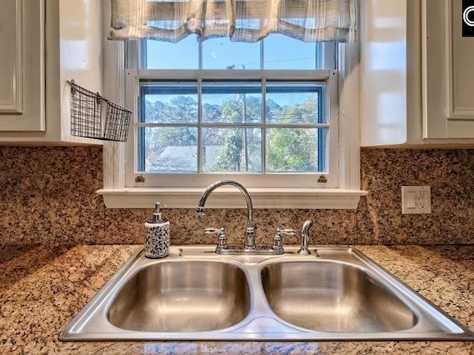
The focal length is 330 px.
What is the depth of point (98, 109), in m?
1.146
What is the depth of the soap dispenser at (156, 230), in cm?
113.7
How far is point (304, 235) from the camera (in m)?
1.205
